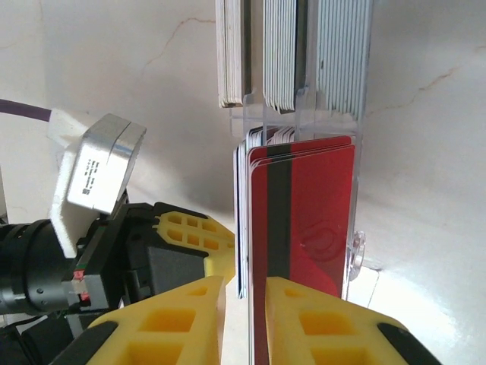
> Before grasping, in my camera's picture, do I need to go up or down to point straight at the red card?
Up
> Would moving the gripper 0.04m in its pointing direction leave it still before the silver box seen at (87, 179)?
Yes
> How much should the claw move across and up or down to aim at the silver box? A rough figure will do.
0.08m left; 0.01m up
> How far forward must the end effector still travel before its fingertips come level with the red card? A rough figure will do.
0.02m
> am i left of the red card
Yes
